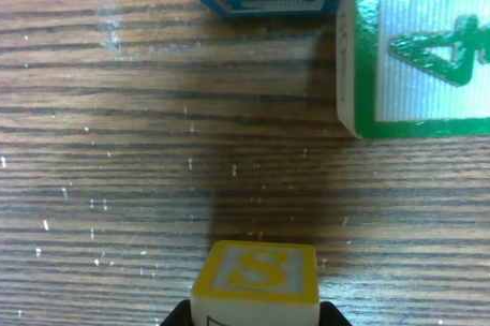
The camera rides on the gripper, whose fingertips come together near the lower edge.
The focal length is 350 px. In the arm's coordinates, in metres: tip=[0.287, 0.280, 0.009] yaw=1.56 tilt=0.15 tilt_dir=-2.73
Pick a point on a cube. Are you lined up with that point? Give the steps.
Cube: pixel (255, 291)
Spot straight below the gripper: (265, 319)
Offset right in the picture ~ -0.001 m
Offset up in the picture ~ 0.015 m
Picture right, in the arm's axes = (cos(yaw), sin(yaw)) = (cos(1.56), sin(1.56)) = (0.011, 1.000)
Picture up, in the arm's axes = (-sin(yaw), cos(yaw)) = (-1.000, 0.011)
Move = offset right * picture right + offset up * picture up = -0.001 * (0.011, 1.000) + 0.015 * (-1.000, 0.011) = (-0.015, -0.001) m
New position = tip + move = (0.287, 0.280) + (-0.015, -0.001) = (0.272, 0.279) m
Length of the move = sqrt((-0.015)**2 + (-0.001)**2) = 0.015 m
Lined up (within 0.02 m)? 0.015 < 0.02, so yes
